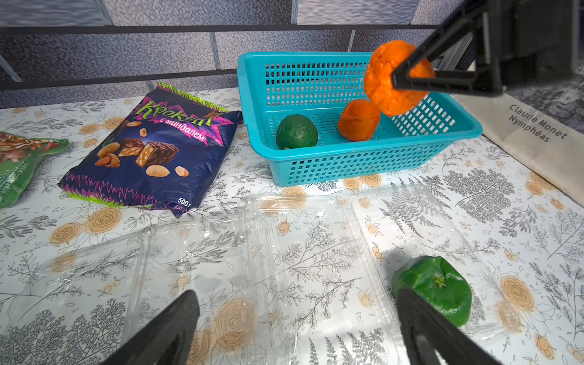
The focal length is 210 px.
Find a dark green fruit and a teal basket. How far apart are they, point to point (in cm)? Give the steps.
Dark green fruit: pixel (297, 131), depth ≈ 31.4 cm
Teal basket: pixel (363, 164), depth ≈ 32.2 cm
Difference in the image plane ≈ 11.4 cm
Depth difference = 32.2 − 31.4 = 0.8 cm
Total distance = √(difference in the image plane² + depth difference²) = √(11.4² + 0.8²) = 11.4 cm
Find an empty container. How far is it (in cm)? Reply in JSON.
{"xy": [202, 250], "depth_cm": 26.4}
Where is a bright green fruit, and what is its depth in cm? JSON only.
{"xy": [432, 290], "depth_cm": 20.3}
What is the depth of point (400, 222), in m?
0.319
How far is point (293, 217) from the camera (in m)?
0.305
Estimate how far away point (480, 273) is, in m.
0.281
